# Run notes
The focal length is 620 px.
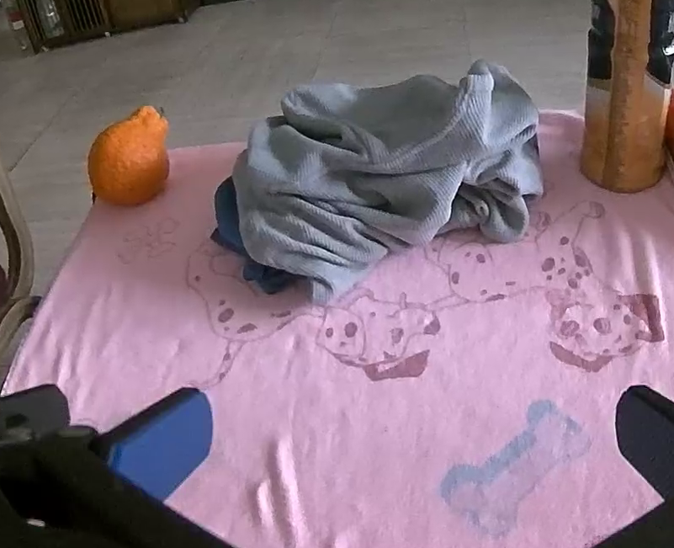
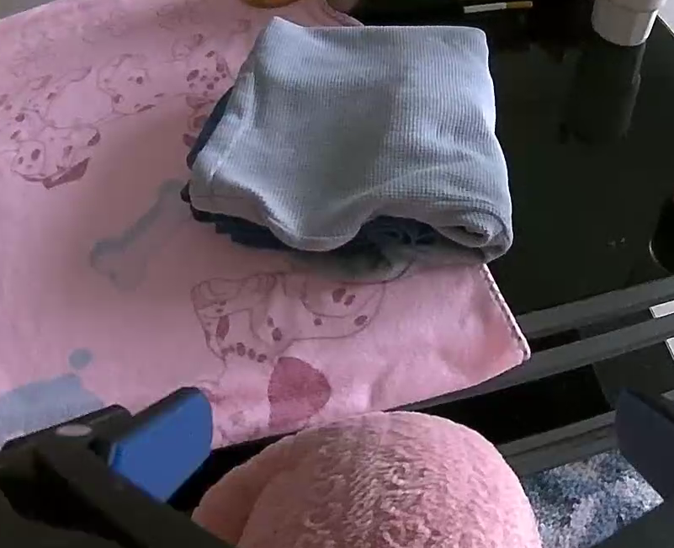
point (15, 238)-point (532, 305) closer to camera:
point (532, 305)
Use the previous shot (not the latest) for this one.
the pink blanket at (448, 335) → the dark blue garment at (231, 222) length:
22.4 cm
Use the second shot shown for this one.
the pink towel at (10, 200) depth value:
53.4 cm
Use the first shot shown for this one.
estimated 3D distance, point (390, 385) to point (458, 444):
7.2 cm
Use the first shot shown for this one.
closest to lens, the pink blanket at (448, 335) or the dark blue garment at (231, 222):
the pink blanket
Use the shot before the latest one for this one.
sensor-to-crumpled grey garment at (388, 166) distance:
50.1 cm
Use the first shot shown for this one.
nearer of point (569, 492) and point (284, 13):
point (569, 492)
